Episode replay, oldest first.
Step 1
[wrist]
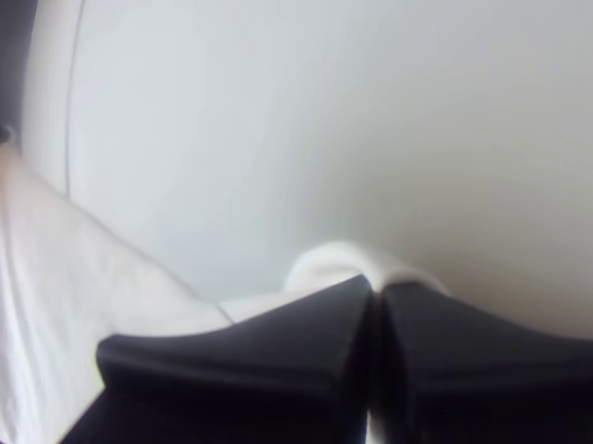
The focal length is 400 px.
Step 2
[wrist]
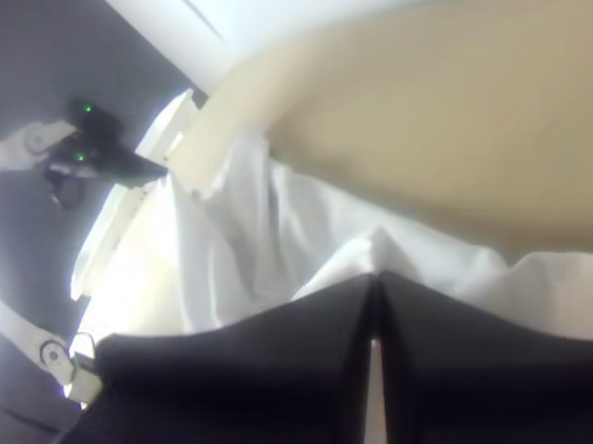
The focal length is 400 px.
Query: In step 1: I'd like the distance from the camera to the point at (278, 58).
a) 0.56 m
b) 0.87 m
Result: a) 0.56 m
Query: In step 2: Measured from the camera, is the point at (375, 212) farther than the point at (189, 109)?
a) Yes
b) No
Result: b) No
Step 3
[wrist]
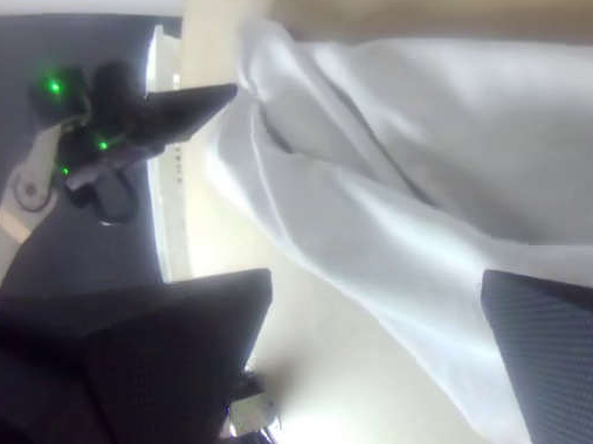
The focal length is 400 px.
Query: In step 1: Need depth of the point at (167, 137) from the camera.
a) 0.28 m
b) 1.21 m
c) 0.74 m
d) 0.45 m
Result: c) 0.74 m
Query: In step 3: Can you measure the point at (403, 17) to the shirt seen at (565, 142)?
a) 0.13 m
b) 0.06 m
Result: a) 0.13 m
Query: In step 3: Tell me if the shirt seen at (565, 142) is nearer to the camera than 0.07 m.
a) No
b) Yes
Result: a) No
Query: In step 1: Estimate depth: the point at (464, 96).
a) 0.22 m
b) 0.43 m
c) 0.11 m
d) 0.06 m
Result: b) 0.43 m
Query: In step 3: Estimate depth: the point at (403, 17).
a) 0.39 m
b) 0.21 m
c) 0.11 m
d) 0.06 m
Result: b) 0.21 m
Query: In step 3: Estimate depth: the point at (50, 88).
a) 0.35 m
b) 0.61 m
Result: a) 0.35 m
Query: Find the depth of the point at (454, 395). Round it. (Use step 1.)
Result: 0.04 m
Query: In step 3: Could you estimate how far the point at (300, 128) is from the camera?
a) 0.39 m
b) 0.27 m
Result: b) 0.27 m
